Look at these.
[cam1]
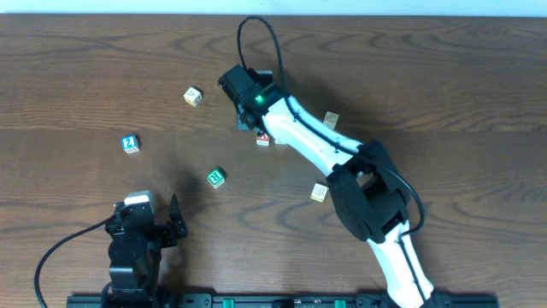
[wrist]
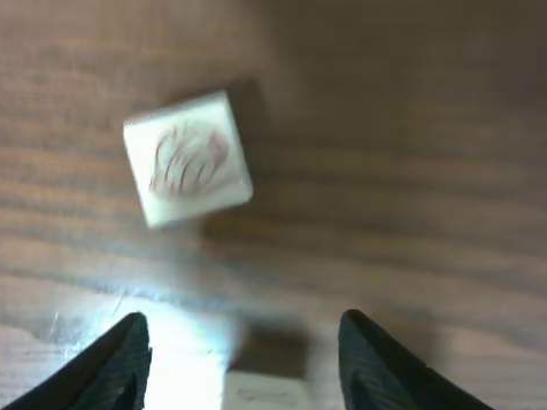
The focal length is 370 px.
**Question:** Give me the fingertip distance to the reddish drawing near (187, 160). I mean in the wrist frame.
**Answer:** Approx. 5.0 cm.

